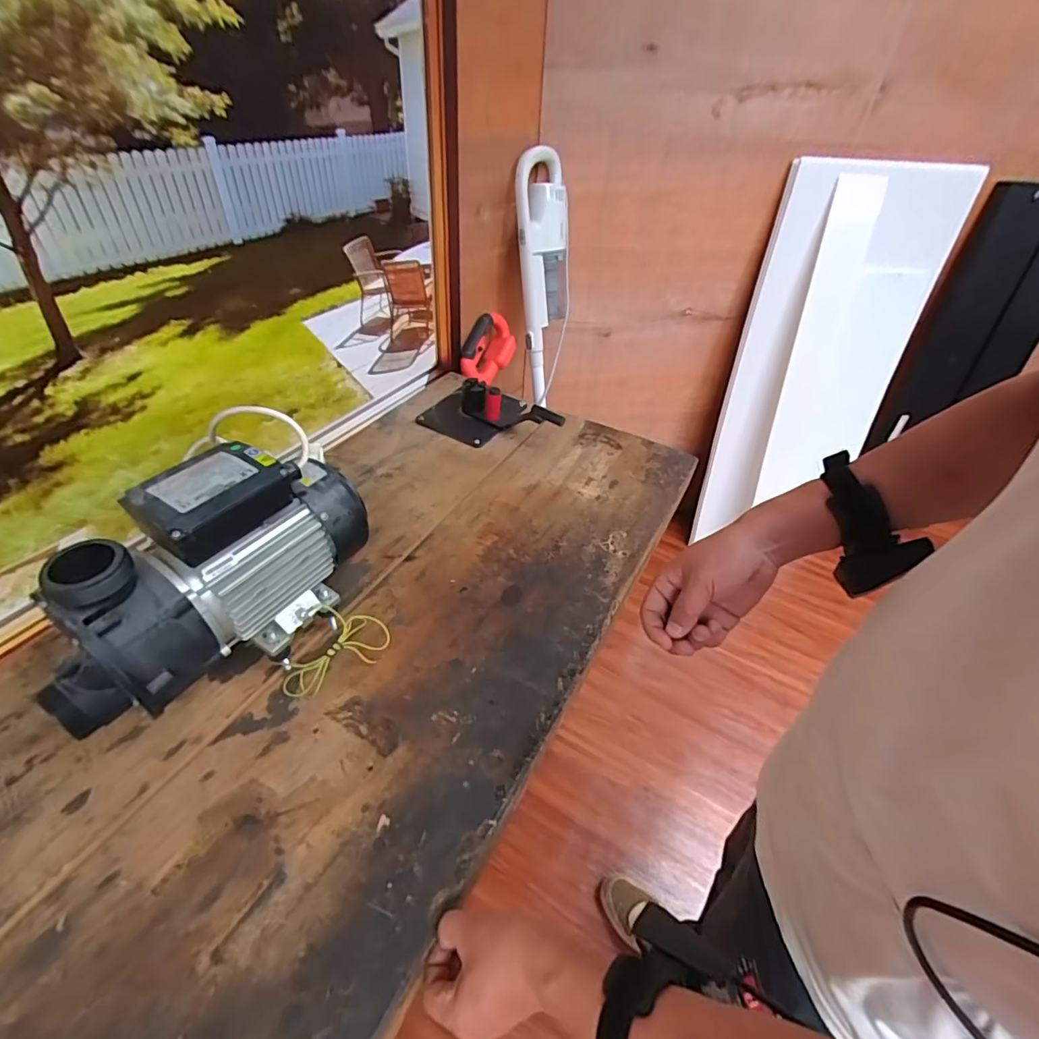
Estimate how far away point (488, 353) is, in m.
1.213
